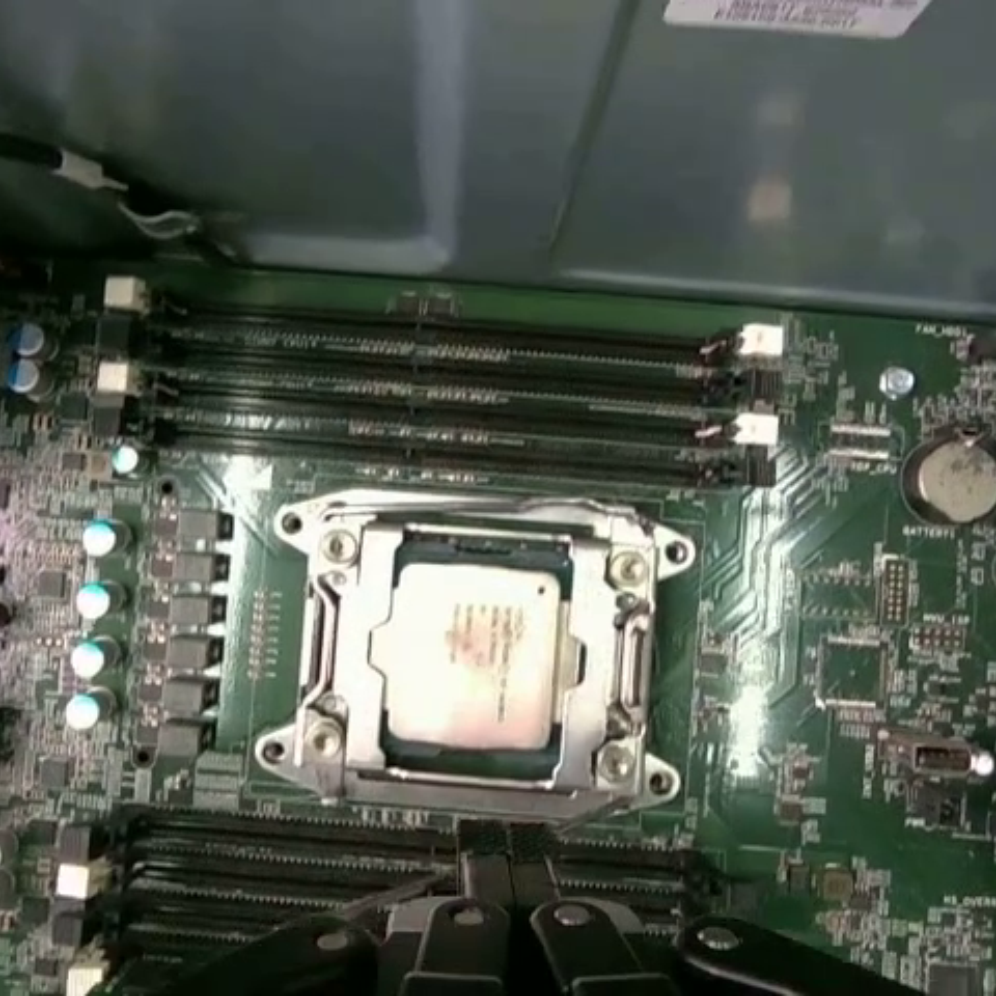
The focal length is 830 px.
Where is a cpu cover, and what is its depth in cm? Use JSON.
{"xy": [635, 669], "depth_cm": 19.4}
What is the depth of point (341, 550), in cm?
19.7
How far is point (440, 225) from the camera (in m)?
0.179
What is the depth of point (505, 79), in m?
0.120
